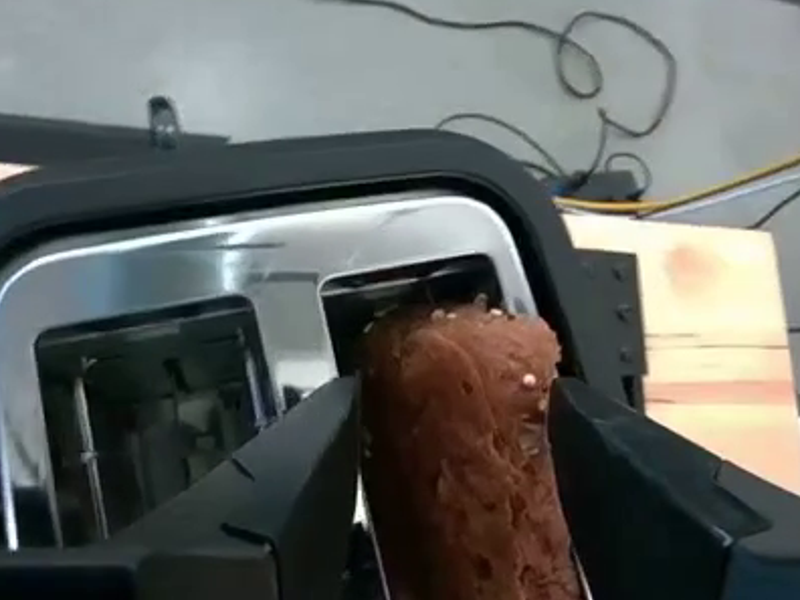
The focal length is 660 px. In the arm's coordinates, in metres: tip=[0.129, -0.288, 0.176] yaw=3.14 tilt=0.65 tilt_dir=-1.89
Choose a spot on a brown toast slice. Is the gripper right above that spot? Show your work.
Brown toast slice: pixel (467, 471)
Spot straight below the gripper: (474, 415)
Gap right in the picture ≈ 0.000 m
Gap up in the picture ≈ -0.009 m
Picture right, in the arm's axes = (cos(yaw), sin(yaw)) = (cos(3.14), sin(3.14)) = (-1.000, 0.002)
Picture up, in the arm's axes = (-sin(yaw), cos(yaw)) = (-0.002, -1.000)
Move = gap right · picture right + gap up · picture up = 0.000 · (-1.000, 0.002) + (-0.009) · (-0.002, -1.000) = (0.000, 0.009) m
Target = tip + move = (0.129, -0.288) + (0.000, 0.009) = (0.129, -0.279) m
Distance to move = √(0.000² + 0.009²) = 0.009 m
Lined up (within 0.02 m)? 0.009 < 0.02, so yes
